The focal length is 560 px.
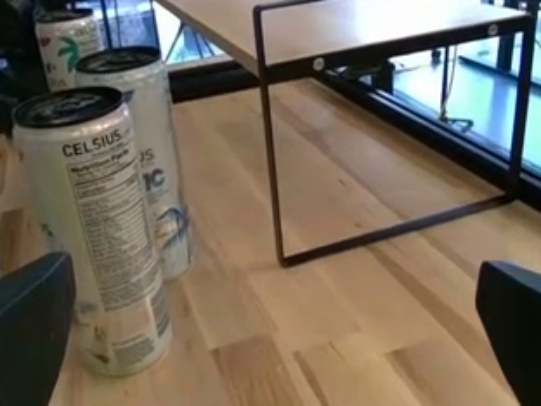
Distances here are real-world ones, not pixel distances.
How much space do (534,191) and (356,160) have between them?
0.161 metres

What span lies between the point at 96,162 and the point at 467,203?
31.8cm

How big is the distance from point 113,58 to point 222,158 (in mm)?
244

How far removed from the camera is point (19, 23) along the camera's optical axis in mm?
614

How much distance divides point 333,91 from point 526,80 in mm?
332

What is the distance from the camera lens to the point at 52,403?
307 mm

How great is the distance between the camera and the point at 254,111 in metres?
0.694

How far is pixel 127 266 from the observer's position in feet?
0.949

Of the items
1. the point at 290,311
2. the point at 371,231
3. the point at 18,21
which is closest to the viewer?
the point at 290,311

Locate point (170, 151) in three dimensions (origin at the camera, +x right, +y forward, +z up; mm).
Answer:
(-65, 359, 33)

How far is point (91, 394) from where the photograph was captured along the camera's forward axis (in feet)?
1.022

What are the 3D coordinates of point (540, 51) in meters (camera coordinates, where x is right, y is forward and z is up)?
(1.730, 3.680, 0.980)

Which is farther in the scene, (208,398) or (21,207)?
(21,207)

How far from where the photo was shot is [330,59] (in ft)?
1.139

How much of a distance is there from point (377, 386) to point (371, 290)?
3.19 inches

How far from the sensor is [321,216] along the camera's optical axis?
46.3 centimetres

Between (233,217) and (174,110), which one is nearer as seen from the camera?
(233,217)

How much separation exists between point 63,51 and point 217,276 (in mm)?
204

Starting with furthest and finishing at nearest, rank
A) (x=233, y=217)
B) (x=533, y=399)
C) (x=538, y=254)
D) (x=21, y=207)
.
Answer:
(x=21, y=207)
(x=233, y=217)
(x=538, y=254)
(x=533, y=399)

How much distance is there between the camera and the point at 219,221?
18.40 inches

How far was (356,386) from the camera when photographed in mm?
307

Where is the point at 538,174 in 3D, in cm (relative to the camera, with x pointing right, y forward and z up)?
(21.1, 45.6, 2.3)
